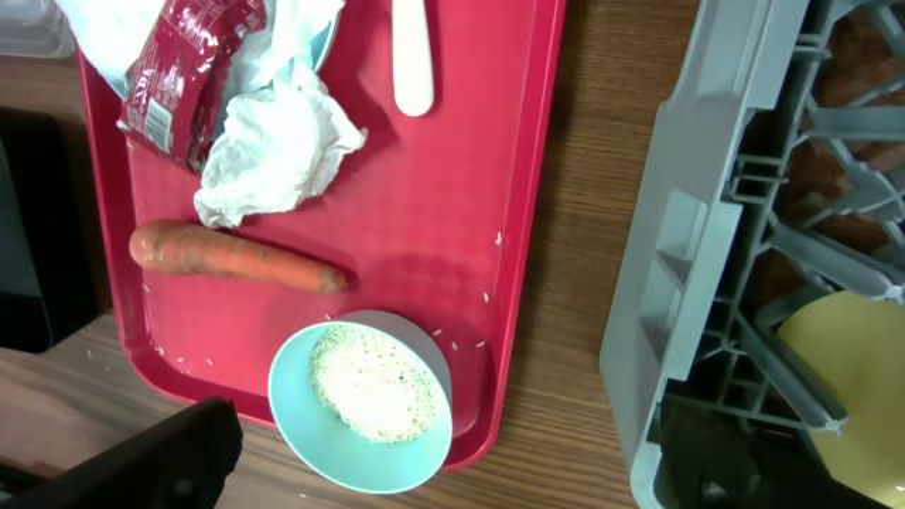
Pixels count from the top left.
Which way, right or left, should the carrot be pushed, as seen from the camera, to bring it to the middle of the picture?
right
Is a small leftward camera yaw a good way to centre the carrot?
yes
